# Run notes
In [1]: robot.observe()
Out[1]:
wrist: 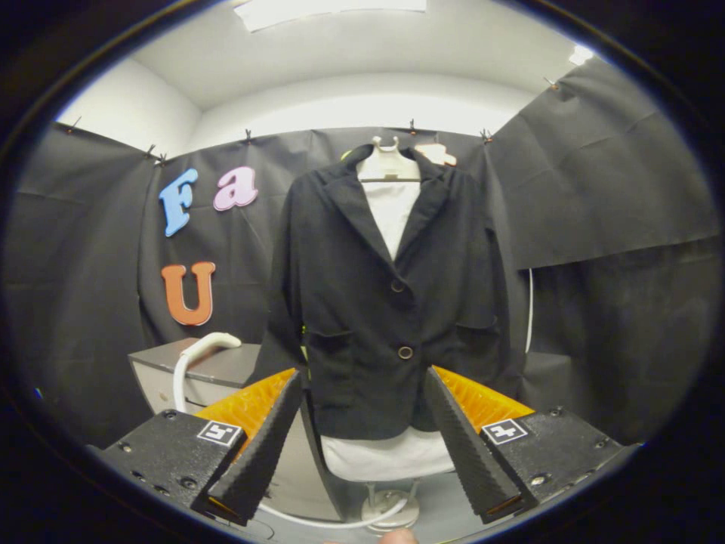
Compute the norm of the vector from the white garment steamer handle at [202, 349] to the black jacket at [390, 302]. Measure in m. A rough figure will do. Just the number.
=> 0.51
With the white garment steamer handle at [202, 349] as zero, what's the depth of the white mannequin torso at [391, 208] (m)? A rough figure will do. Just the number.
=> -0.08
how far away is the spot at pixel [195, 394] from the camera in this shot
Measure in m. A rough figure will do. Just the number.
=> 0.35
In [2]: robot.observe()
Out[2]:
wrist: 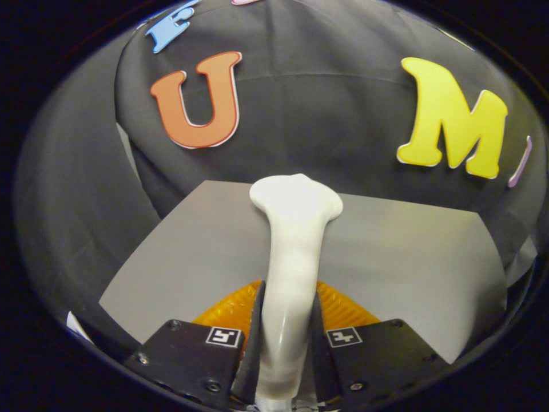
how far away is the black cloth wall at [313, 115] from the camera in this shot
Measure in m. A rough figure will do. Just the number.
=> 0.32
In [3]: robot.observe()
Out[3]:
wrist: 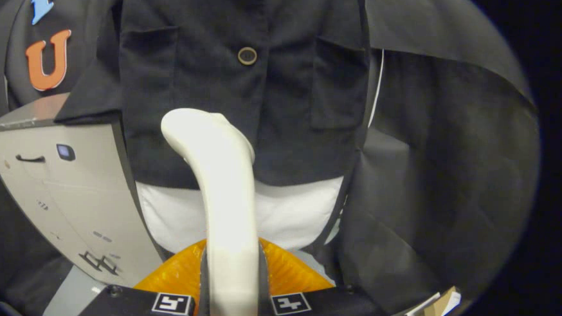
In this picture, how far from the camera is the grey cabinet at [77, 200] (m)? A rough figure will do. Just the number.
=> 0.26
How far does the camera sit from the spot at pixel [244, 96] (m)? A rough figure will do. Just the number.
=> 0.23
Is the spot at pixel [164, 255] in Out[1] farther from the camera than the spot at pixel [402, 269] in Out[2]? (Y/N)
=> Y.
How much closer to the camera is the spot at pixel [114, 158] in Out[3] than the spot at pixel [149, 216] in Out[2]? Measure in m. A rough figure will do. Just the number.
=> 0.30
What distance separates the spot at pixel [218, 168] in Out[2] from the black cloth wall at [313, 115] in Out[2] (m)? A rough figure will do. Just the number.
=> 0.28
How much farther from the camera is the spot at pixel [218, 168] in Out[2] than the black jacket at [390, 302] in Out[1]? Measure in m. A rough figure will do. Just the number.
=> 0.09
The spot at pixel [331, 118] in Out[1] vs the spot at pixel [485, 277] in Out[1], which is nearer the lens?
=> spot at pixel [485, 277] in Out[1]
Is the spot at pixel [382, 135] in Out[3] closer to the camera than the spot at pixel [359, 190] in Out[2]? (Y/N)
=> N.
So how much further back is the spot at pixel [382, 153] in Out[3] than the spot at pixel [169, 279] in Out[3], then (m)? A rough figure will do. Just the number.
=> 0.74
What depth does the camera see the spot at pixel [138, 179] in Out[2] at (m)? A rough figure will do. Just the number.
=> 0.48
